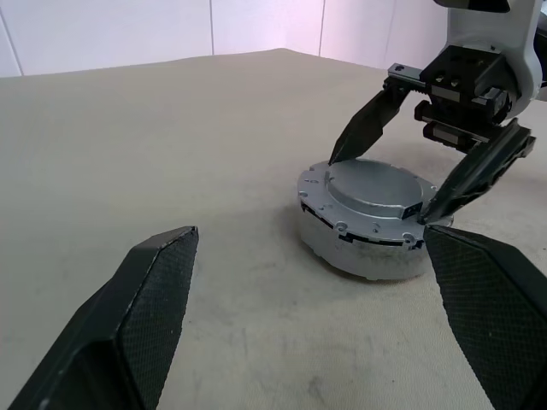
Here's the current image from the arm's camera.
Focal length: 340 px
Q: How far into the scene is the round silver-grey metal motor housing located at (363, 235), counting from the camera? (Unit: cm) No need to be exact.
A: 18 cm
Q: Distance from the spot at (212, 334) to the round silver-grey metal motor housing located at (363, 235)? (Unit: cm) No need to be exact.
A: 9 cm
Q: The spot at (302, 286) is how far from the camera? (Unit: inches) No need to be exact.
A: 8 in
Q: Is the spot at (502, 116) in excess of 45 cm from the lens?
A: no
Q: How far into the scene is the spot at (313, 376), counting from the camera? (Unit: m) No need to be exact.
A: 0.15 m
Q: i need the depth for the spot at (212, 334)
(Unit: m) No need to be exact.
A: 0.16 m
